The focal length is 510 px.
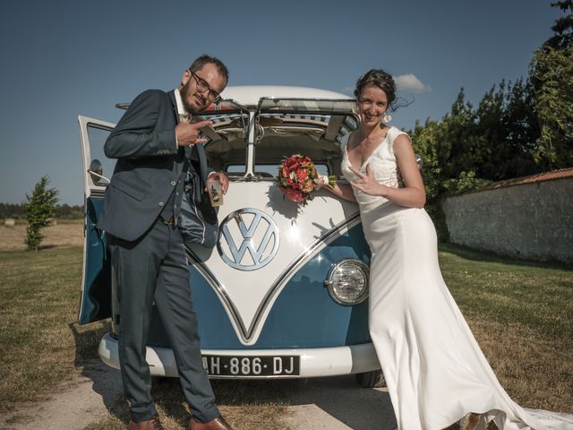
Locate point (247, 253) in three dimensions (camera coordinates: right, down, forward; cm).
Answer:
(-24, 24, 317)

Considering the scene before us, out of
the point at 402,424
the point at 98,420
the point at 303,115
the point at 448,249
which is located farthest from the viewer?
the point at 448,249

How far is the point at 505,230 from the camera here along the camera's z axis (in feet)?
56.4

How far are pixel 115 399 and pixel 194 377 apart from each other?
1.21 metres

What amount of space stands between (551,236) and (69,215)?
64054mm

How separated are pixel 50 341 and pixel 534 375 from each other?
186 inches

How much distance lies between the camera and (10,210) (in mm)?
69312

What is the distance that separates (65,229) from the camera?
41.5 m

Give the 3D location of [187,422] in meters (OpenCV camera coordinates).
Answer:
(-0.62, 1.29, 3.17)

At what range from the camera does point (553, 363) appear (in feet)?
14.3

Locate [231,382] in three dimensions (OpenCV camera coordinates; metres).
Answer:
(-0.42, 1.27, 3.89)

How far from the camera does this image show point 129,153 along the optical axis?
102 inches

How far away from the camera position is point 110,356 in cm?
319

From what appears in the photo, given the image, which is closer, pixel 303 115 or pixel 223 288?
pixel 223 288

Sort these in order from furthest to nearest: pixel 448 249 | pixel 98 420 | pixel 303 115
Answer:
pixel 448 249 → pixel 303 115 → pixel 98 420

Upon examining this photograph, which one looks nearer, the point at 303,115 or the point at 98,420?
the point at 98,420

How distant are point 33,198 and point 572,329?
31.9 meters

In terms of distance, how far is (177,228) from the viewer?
295 centimetres

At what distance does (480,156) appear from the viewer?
23.3m

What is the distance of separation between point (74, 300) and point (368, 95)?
7084 mm

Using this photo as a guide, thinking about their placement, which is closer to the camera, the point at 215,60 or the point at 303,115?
the point at 215,60

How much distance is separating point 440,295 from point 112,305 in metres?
2.02

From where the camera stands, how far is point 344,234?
10.6ft
